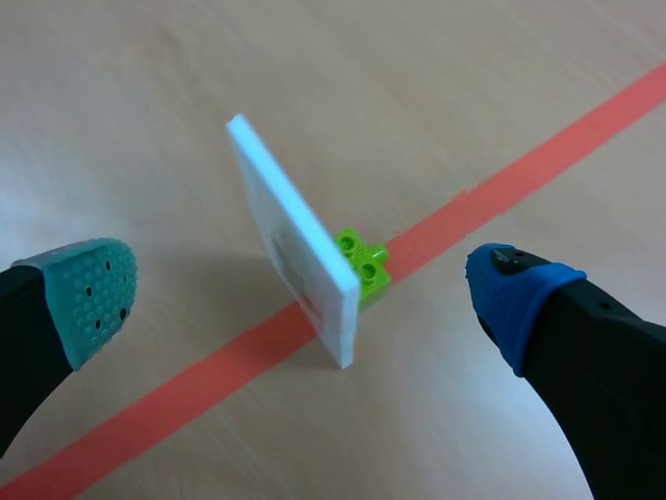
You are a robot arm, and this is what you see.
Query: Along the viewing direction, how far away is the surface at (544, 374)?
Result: 8.7 centimeters
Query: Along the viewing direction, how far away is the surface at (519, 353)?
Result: 9.3 centimeters
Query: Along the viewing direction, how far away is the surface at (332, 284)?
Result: 10.3 centimeters
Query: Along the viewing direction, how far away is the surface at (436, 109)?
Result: 24.4 centimeters
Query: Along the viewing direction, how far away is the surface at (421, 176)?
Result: 22.5 centimeters
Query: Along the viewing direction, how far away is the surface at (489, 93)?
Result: 24.8 centimeters
